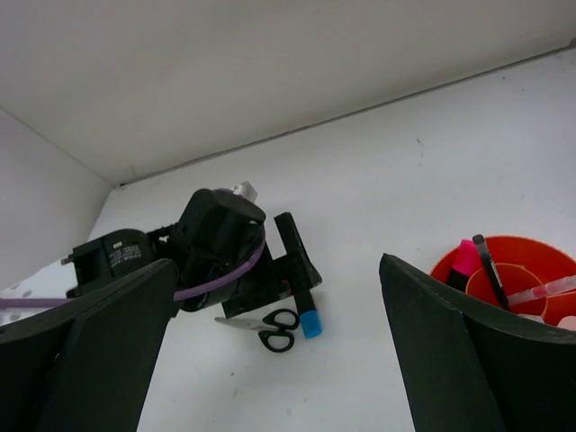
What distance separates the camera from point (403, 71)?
0.645 metres

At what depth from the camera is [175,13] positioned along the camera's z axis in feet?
1.966

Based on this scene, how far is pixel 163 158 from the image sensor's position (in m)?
0.911

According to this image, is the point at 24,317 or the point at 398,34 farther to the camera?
the point at 398,34

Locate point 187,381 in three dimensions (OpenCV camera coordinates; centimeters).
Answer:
(-15.9, 25.3, 54.8)

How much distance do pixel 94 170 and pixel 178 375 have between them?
0.676 meters

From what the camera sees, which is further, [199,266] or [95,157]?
[95,157]

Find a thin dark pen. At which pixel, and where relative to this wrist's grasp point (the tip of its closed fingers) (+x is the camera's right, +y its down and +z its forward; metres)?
(490, 261), offset (0.186, 0.020, 0.169)

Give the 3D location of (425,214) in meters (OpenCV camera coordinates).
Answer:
(0.200, -0.006, 0.523)

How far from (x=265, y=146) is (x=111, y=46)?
1.152 ft

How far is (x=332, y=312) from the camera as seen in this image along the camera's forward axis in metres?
0.504

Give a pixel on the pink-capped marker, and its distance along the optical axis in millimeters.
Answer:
(462, 259), 370 millimeters

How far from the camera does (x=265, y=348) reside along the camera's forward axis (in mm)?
520

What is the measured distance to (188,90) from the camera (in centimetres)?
72.8

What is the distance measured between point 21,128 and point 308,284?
846 mm

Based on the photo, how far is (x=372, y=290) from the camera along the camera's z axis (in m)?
0.497

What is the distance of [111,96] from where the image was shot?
0.762 meters

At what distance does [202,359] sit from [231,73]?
1.704ft

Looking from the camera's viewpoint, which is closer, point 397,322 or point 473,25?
point 397,322
